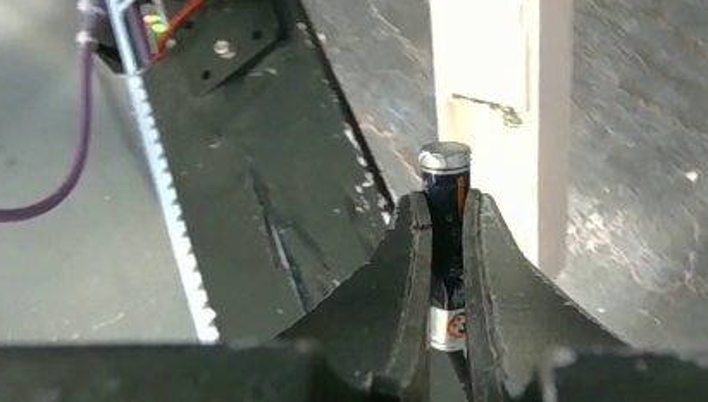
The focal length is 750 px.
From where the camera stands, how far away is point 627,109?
0.308m

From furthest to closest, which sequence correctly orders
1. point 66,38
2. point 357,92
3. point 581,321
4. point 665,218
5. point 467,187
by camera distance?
point 66,38 → point 357,92 → point 665,218 → point 467,187 → point 581,321

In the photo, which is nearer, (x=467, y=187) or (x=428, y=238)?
(x=428, y=238)

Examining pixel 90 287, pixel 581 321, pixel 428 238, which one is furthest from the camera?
pixel 90 287

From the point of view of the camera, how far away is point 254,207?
41.0cm

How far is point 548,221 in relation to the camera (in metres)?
0.196

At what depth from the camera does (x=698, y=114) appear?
291mm

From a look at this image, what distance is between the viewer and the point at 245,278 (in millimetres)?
404

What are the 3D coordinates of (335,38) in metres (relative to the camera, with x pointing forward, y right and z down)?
(0.407, -0.009, -0.089)

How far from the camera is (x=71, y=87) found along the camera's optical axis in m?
0.523

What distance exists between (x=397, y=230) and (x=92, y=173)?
16.05 inches

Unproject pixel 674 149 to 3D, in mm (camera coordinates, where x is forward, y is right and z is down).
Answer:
(295, 133, -21)

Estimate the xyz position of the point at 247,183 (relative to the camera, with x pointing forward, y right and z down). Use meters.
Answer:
(0.415, -0.056, -0.010)

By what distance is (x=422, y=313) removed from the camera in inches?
3.52

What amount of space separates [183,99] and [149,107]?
0.101ft

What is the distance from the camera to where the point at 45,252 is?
1.645 ft

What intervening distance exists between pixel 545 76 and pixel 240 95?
286 millimetres

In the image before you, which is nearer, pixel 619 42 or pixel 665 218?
pixel 665 218

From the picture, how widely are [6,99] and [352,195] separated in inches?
12.29

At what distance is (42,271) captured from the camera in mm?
498

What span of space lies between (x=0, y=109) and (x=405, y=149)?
0.338m

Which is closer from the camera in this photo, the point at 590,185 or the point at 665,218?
the point at 665,218

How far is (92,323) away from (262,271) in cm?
12.7
